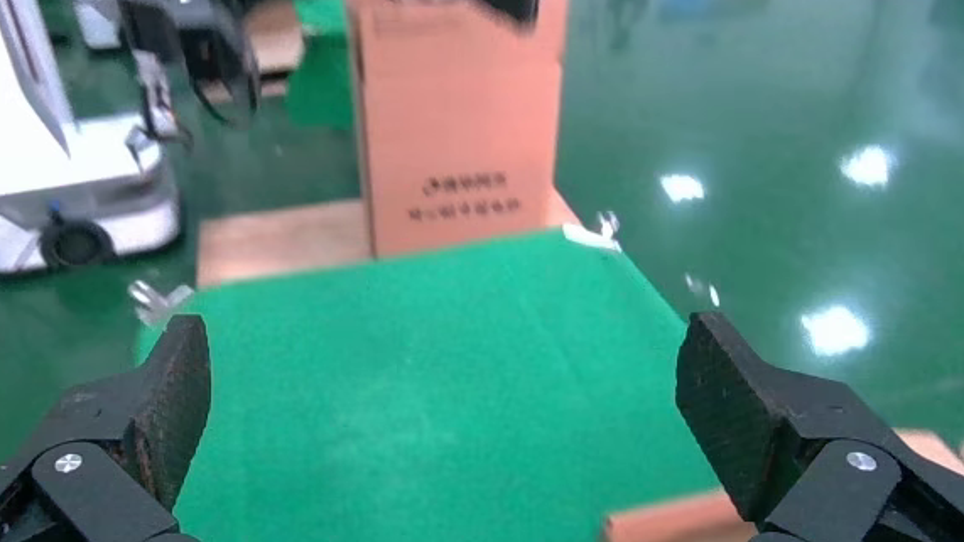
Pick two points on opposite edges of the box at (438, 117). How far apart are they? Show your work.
True span ≈ 40.4 cm
Endpoints: (355, 117), (557, 117)
Span in pixels = 557 − 355 = 202 px
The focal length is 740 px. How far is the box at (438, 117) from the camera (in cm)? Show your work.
Depth = focal length × true span / span in pixels = 740 × 40.4 / 202 = 148.0 cm
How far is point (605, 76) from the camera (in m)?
2.703
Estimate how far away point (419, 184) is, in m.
1.555
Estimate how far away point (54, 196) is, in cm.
198.0
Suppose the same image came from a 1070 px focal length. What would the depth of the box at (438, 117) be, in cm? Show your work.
Depth = focal length × true span / span in pixels = 1070 × 40.4 / 202 = 214.0 cm
